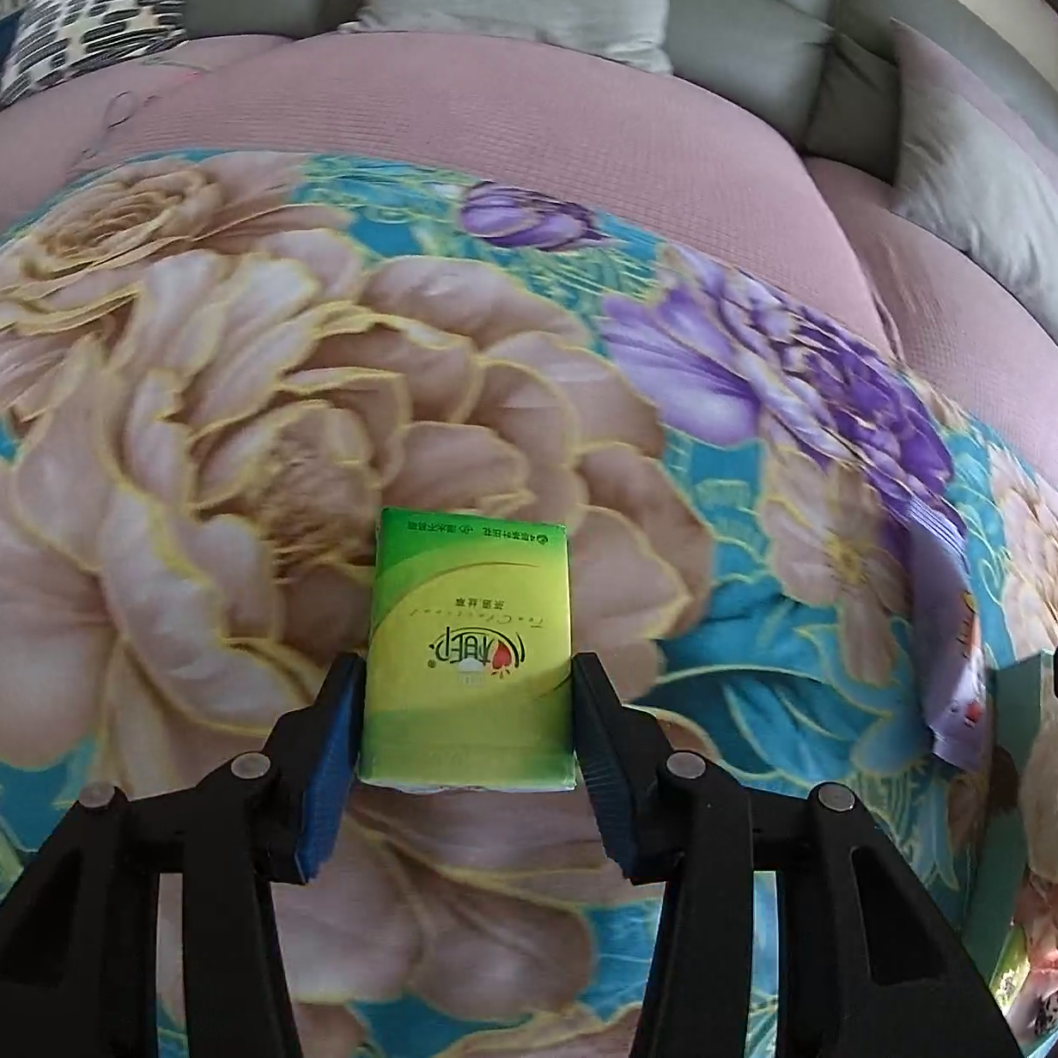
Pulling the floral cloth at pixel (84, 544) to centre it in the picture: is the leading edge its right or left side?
Right.
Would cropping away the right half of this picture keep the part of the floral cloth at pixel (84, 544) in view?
Yes.
